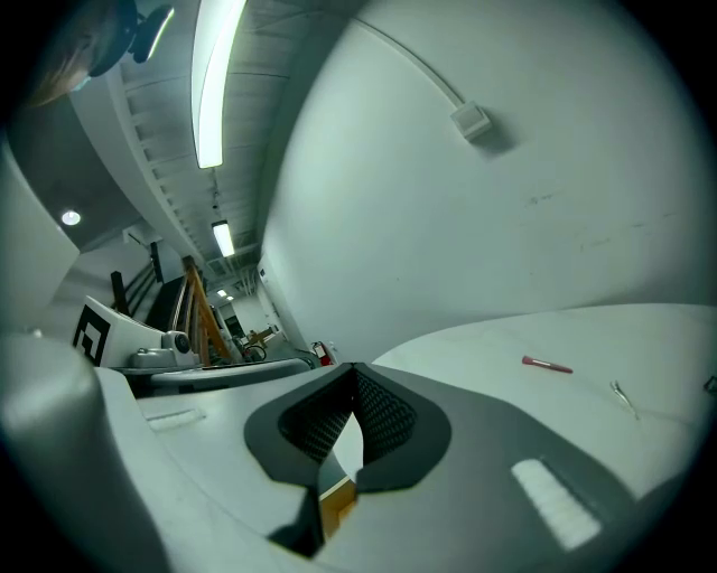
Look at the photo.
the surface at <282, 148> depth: 109 cm
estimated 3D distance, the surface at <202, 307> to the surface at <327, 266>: 232 cm
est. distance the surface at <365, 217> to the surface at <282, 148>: 105 cm
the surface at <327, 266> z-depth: 120 cm
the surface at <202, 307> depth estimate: 203 cm
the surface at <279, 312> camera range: 328 cm
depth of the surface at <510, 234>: 37 cm
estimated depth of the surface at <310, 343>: 241 cm
